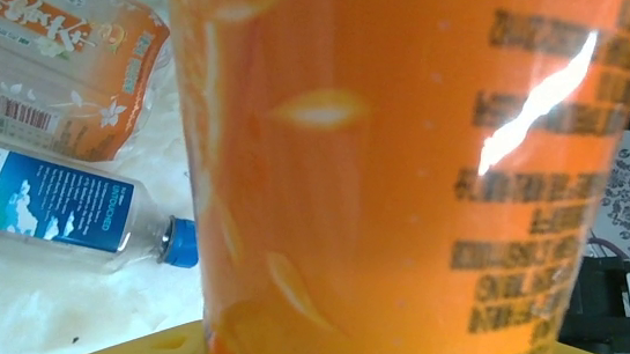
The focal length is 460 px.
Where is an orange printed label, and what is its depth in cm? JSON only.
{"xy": [417, 128], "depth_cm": 4.6}
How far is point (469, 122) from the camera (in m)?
0.046
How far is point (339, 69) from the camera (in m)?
0.047
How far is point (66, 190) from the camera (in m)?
0.236
